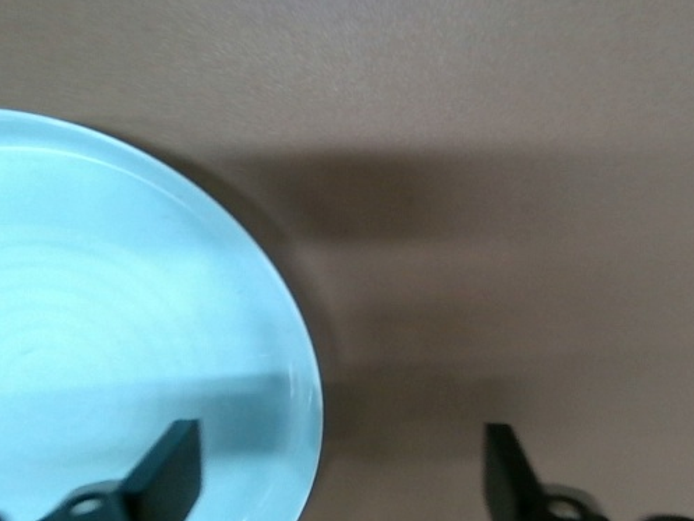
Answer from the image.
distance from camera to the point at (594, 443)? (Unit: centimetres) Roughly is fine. 19
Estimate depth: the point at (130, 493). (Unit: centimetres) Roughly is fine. 12
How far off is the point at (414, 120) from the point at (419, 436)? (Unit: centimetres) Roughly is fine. 11
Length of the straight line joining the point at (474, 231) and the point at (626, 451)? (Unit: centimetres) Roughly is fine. 10
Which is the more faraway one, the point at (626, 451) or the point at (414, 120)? point at (626, 451)
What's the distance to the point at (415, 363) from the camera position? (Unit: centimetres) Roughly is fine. 18
